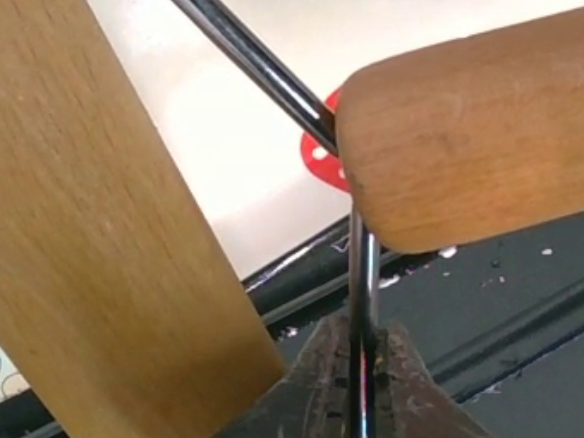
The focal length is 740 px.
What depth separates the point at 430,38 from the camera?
245mm

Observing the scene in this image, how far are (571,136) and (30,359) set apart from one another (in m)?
0.09

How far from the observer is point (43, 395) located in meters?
0.12

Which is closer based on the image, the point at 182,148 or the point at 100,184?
the point at 100,184

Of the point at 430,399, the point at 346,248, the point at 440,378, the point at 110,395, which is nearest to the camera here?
the point at 430,399

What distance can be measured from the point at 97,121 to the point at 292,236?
0.15 metres

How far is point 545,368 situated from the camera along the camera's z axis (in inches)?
11.40

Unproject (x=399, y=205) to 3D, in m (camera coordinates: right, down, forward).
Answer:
(0.015, -0.002, 0.099)

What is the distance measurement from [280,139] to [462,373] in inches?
4.65

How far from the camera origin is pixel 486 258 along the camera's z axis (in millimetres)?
273

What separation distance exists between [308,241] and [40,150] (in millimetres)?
156

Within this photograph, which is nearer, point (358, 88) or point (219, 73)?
point (358, 88)

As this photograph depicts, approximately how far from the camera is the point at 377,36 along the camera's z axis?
24.0cm

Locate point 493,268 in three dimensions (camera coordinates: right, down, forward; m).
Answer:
(0.077, 0.019, 0.275)

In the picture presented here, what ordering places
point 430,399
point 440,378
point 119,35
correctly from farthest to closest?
point 440,378
point 119,35
point 430,399

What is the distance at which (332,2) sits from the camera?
0.23m

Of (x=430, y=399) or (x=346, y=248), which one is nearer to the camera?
(x=430, y=399)

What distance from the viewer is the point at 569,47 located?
91 millimetres

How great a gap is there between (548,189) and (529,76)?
0.050 ft

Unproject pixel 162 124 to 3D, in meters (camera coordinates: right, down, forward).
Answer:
(-0.038, -0.028, 0.229)

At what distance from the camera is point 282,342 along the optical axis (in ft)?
0.85

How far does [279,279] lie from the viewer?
0.831 feet

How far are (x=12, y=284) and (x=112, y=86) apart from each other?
0.03 m
